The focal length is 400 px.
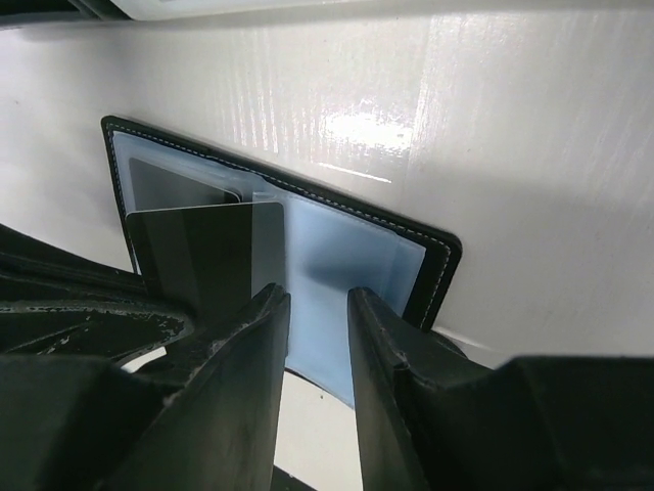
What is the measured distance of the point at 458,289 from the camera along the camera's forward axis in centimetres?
13.8

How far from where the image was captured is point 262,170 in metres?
0.153

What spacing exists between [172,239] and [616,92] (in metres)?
0.149

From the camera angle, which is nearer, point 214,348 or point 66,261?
point 214,348

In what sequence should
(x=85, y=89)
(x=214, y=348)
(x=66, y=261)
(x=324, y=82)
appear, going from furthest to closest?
1. (x=85, y=89)
2. (x=66, y=261)
3. (x=324, y=82)
4. (x=214, y=348)

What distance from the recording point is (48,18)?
0.125 meters

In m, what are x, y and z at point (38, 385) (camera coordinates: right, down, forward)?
(-0.023, 0.011, 0.031)

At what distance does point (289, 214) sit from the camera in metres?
0.155

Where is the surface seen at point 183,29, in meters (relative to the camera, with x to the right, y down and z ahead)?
(-0.050, -0.076, 0.142)

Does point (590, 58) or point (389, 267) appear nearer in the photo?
point (590, 58)

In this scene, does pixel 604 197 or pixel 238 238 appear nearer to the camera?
pixel 604 197

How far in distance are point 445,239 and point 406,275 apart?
0.020 meters

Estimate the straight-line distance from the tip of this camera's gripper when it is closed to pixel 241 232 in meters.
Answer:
0.039

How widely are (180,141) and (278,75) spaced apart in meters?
0.057

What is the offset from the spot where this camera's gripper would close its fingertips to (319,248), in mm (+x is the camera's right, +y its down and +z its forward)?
(1, -16, 6)

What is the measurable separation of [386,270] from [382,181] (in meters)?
0.033

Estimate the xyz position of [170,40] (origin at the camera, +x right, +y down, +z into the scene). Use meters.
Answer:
(-0.057, -0.075, 0.147)

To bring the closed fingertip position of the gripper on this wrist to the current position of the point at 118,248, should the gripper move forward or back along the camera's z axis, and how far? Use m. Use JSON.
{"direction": "forward", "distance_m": 0.083}

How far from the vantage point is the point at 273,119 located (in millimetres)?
142

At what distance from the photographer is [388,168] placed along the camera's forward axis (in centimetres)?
12.9

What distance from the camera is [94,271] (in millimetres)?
156

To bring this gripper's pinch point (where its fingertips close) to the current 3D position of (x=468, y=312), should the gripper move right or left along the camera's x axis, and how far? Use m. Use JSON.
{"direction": "right", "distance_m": 0.053}

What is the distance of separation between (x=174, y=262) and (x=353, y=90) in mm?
97

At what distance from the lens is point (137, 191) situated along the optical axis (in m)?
0.191

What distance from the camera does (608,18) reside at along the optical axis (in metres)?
0.088

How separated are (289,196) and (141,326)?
0.259 feet

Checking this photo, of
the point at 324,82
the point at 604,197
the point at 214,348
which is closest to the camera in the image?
the point at 214,348
